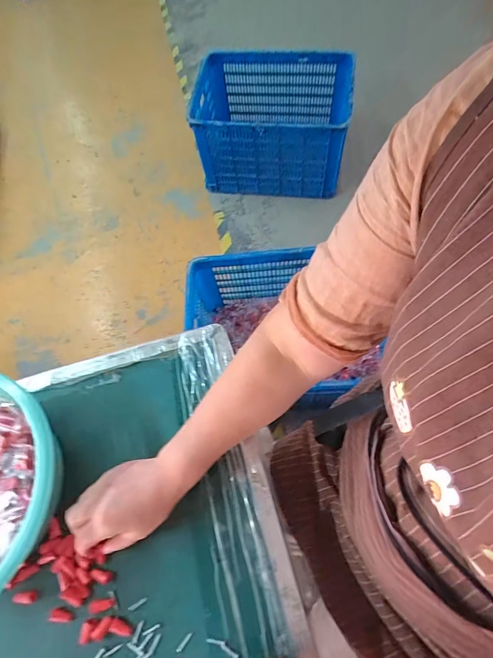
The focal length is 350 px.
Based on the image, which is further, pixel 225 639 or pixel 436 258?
pixel 225 639

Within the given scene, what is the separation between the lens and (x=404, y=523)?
31.4 cm

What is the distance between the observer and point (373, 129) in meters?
1.391

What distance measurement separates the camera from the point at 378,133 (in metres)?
1.418

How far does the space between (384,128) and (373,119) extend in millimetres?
93

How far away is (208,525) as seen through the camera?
1.408 feet

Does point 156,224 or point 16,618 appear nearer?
point 16,618

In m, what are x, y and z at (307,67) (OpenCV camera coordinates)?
(0.264, -1.131, 1.533)

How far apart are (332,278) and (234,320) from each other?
0.928 m

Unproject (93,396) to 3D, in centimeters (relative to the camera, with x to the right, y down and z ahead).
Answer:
(-21.9, 9.7, 50.6)

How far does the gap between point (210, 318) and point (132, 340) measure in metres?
0.349

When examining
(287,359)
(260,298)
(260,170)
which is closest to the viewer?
(287,359)

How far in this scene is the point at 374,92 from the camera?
1.292 m

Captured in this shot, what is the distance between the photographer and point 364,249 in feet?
0.922

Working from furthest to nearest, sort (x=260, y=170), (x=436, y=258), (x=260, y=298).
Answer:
(x=260, y=170) > (x=260, y=298) > (x=436, y=258)

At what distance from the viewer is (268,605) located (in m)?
0.395

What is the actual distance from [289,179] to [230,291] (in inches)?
24.18

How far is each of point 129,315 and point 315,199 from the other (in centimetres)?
94.4

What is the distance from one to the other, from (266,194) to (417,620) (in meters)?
1.527

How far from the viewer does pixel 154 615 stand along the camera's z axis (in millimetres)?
402

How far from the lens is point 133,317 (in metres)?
1.370

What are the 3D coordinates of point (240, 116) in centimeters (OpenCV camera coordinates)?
(-3.1, -105.4, 175.3)
